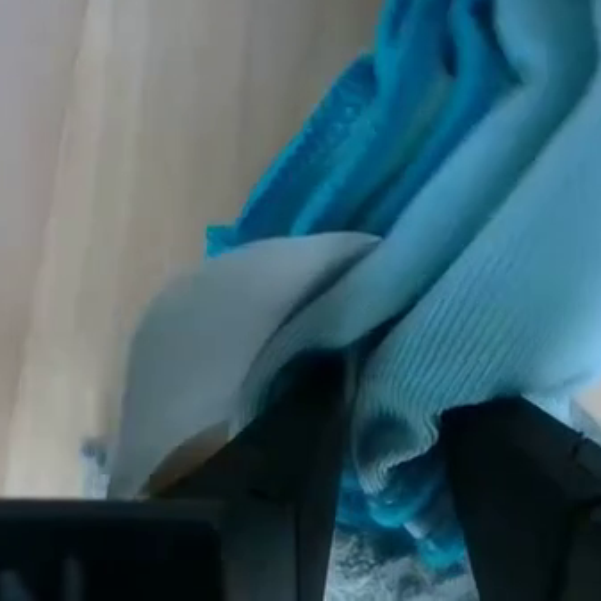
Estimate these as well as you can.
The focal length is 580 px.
Give the vertical distance between the gripper's pointing direction and the blue towel at pixel (503,296) in the hand-mounted camera view. Answer in centimetres. 2.6 up
How far is the blue towel at pixel (503,296) laterally from where the fingertips are? Answer in centimetres. 1.3 right
